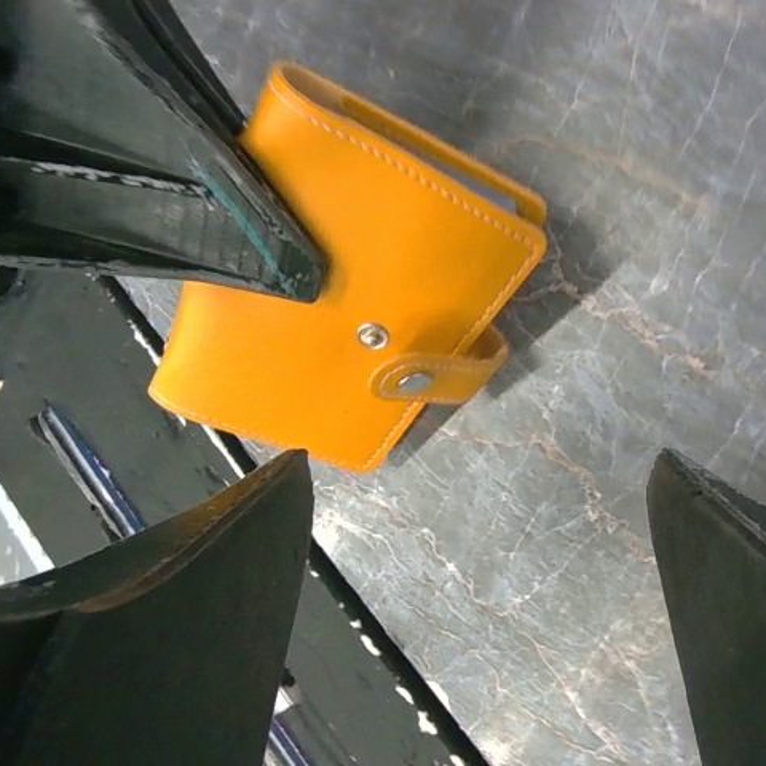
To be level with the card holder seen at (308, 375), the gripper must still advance 44 millimeters.
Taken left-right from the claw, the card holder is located 49 millimeters to the left.
